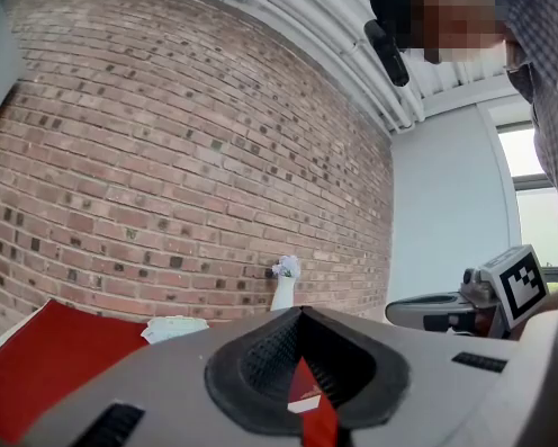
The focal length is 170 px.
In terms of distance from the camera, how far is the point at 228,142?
0.66m

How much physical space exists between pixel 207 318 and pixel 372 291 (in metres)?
1.24

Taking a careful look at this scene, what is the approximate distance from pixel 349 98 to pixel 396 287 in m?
1.77

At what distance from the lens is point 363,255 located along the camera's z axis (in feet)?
3.75

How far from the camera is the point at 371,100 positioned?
4.175ft

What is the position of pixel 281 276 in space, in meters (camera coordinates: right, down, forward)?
(0.009, 0.211, 0.657)

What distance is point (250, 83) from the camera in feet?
2.34

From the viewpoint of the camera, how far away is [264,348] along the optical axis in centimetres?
6.5

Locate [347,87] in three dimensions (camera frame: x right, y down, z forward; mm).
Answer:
(576, -1222, 1199)

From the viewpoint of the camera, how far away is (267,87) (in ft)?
2.51

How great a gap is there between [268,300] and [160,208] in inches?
22.16

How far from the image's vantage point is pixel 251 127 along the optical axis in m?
0.72

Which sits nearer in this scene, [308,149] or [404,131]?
[308,149]

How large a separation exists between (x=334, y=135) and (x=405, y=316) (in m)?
1.16

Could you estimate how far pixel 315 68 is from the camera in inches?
39.00

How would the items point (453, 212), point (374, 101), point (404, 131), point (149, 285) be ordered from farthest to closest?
1. point (404, 131)
2. point (374, 101)
3. point (453, 212)
4. point (149, 285)

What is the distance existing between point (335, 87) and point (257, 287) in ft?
5.00

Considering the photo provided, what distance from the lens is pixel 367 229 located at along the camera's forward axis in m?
1.19

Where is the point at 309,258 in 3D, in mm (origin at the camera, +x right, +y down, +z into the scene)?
(160, 183, 862)

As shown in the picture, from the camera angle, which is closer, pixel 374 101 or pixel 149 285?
pixel 149 285

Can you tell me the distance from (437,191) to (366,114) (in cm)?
99.9

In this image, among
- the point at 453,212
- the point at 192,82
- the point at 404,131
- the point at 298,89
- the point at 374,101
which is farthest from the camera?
the point at 404,131
